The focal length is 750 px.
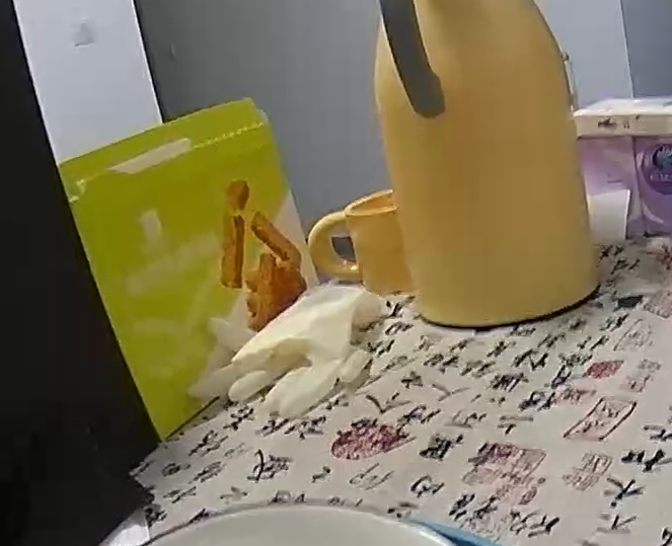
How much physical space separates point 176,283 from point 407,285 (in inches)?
8.79

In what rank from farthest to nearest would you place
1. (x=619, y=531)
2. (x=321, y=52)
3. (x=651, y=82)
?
(x=321, y=52)
(x=651, y=82)
(x=619, y=531)

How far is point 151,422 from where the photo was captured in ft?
1.663

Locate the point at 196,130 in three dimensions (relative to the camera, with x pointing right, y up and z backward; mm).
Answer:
(-111, 115, -580)

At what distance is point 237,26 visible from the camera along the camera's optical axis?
3955 millimetres

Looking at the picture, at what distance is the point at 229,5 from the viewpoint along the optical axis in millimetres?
3949

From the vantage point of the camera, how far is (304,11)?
3.641 m

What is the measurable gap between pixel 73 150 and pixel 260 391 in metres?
2.364

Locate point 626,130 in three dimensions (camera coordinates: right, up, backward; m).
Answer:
(0.248, 0.137, -0.633)

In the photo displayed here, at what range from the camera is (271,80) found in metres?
3.924

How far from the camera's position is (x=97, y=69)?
2704 mm

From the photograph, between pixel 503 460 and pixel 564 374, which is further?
pixel 564 374

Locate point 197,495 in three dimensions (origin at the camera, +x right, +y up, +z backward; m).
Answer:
(-0.083, -0.124, -0.422)

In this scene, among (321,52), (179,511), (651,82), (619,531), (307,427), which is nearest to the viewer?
(619,531)

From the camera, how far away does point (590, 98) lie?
2850 millimetres

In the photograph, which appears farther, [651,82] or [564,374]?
[651,82]

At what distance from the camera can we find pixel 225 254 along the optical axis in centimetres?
58.0

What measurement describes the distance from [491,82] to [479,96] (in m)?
0.012

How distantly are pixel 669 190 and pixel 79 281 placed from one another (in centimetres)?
49.7

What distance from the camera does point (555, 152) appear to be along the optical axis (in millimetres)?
520

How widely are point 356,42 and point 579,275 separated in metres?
3.154

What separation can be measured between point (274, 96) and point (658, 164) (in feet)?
11.411

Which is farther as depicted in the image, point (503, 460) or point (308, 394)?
point (308, 394)
